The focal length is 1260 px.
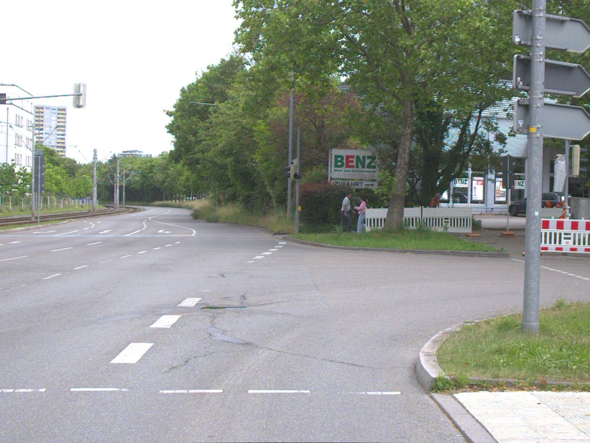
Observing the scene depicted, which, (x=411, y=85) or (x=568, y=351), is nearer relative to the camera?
(x=568, y=351)

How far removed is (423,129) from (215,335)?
32.4 m

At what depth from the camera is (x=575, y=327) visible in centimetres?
1415

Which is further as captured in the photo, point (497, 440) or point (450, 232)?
point (450, 232)

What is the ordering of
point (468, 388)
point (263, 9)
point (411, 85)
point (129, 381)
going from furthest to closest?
point (411, 85), point (263, 9), point (129, 381), point (468, 388)

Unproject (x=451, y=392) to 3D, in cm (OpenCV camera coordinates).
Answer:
(123, 133, 992)

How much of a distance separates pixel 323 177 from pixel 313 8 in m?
14.6

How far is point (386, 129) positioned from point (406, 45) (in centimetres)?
385

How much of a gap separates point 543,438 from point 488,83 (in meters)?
35.1

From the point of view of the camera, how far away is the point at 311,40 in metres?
41.6

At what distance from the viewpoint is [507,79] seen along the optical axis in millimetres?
46573

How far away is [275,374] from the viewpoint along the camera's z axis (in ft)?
36.4

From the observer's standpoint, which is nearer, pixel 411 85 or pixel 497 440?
pixel 497 440

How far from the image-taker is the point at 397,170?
51.8m

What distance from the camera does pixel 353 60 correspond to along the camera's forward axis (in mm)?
45349

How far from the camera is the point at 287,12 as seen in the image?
40.0 metres

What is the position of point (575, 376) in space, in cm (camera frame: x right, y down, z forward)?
(231, 127, 1043)

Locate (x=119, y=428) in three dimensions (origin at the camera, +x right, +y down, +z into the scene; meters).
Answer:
(-1.19, 1.40, 8.59)

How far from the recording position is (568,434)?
8.24 meters

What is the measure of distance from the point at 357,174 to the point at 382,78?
6131 mm

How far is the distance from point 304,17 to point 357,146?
16546mm

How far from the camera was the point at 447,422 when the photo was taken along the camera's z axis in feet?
29.2

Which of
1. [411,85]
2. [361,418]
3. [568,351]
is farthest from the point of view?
[411,85]
